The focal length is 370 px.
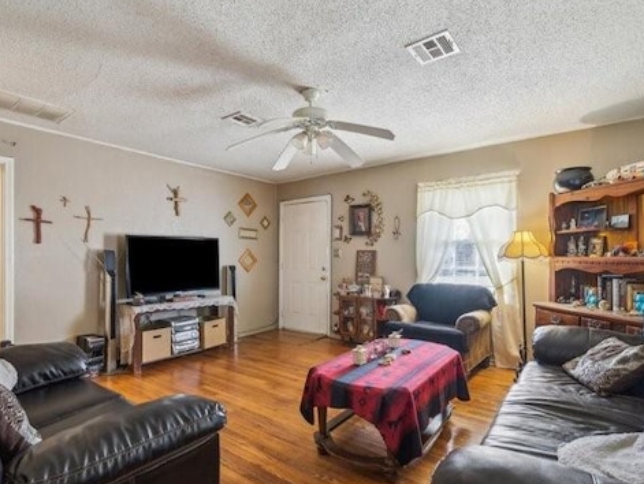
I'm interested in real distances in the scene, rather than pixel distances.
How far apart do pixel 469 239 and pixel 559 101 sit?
67.1 inches

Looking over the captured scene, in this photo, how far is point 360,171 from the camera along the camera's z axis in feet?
17.0

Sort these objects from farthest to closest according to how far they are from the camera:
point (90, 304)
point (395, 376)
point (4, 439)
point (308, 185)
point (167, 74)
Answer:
point (308, 185) → point (90, 304) → point (167, 74) → point (395, 376) → point (4, 439)

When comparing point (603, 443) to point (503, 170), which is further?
point (503, 170)

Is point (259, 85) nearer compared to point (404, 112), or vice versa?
point (259, 85)

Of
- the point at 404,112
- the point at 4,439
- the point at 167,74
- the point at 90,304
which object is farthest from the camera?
the point at 90,304

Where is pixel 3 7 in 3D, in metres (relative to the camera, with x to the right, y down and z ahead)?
(-1.54, -1.13, 1.88)

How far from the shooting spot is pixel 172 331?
4.11 meters

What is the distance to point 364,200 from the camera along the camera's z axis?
511cm

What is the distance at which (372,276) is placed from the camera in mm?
4954

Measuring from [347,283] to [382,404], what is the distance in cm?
313

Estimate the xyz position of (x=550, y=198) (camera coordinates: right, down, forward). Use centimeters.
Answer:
(212, -39, 345)

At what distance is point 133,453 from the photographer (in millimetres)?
1110

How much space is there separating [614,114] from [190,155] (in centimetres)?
424

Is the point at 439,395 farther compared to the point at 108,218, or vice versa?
the point at 108,218

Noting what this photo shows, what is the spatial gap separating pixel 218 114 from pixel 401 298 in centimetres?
300

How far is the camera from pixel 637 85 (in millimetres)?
2651

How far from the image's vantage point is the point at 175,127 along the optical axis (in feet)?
11.7

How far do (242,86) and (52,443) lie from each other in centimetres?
235

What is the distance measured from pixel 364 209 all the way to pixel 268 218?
5.52 feet

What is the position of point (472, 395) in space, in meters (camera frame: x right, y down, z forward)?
(1.27, 1.31, 3.07)

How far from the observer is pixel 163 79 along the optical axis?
2601mm

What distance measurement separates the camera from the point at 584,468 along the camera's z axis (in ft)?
3.57
